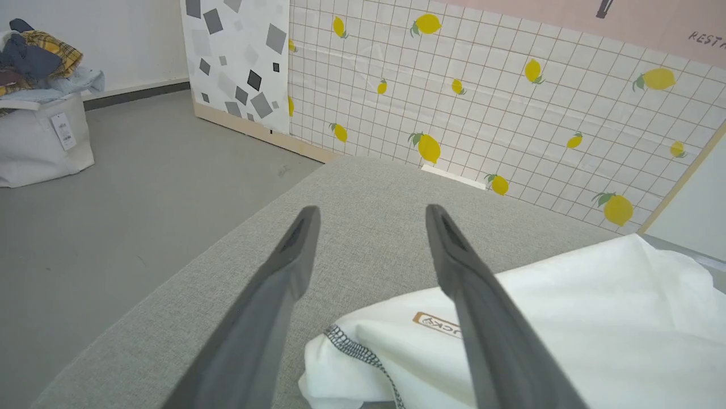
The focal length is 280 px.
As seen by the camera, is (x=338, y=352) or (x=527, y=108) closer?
(x=338, y=352)

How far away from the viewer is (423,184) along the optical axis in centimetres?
43.6

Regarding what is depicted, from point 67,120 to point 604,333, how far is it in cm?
134.4

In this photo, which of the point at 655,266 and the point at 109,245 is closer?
the point at 655,266

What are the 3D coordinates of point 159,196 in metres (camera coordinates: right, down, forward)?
(-0.659, 0.007, 0.897)

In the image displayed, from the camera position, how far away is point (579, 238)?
14.05 inches

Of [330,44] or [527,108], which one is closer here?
[527,108]

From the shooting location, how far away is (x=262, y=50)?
1035 mm

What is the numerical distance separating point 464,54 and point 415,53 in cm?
14.4

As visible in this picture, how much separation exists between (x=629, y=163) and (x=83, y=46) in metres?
2.119

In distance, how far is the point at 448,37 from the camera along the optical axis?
0.787 m

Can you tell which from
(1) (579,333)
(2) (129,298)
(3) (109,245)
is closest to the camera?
(1) (579,333)

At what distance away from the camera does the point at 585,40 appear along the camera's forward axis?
66.9cm

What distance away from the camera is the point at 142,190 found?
90.8 centimetres

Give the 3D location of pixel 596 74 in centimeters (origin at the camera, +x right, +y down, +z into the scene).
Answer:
(60.4, -30.9, 68.8)

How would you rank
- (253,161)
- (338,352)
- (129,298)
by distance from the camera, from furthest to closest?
1. (253,161)
2. (129,298)
3. (338,352)

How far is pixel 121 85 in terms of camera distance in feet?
4.525

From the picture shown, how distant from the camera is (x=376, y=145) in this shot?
40.82 inches

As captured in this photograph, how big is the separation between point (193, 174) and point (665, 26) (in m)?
1.427

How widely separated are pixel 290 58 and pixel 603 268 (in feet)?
3.483

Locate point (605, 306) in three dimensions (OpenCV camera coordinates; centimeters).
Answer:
(22.5, 10.3, 24.6)

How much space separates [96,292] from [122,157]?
0.661 meters

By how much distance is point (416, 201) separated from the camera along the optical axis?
1.264 ft
